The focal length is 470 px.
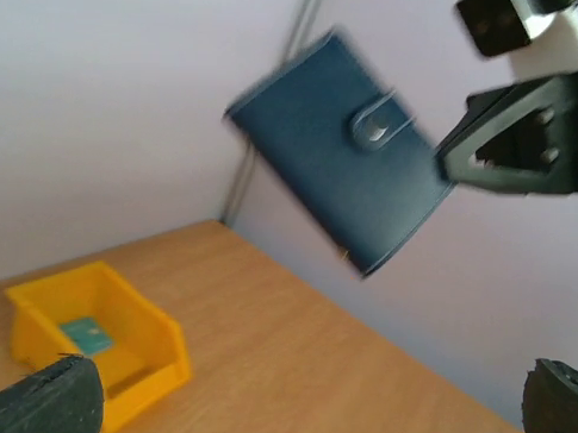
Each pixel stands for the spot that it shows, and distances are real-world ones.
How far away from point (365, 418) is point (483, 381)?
11.26 inches

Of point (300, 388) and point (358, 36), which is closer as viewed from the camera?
point (300, 388)

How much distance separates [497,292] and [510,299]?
2.3cm

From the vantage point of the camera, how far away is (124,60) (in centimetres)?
58.8

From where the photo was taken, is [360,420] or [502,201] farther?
[502,201]

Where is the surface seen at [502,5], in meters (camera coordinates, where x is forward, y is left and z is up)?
(0.254, -0.119, 0.118)

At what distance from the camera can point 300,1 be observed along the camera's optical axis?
0.82 m

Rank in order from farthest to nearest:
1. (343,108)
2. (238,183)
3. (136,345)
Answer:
(238,183) > (136,345) > (343,108)

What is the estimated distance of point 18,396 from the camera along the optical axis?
2.92 inches

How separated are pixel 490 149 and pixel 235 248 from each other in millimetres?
671

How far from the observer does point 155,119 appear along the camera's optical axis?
68.6cm

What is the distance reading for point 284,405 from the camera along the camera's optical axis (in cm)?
60.0

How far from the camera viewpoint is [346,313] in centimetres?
84.2

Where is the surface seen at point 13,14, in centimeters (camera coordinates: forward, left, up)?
(45.8, 26.5, 19.5)

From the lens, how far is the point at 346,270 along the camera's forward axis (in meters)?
0.88

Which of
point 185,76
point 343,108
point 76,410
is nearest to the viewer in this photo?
point 76,410

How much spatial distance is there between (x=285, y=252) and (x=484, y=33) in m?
0.70

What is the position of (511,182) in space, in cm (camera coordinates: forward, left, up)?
(24.4, -11.9, 1.8)

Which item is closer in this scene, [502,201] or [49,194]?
[49,194]

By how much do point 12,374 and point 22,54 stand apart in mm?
333

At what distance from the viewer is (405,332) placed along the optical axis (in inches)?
33.24

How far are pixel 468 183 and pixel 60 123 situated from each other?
496 millimetres

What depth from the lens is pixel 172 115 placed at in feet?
2.33
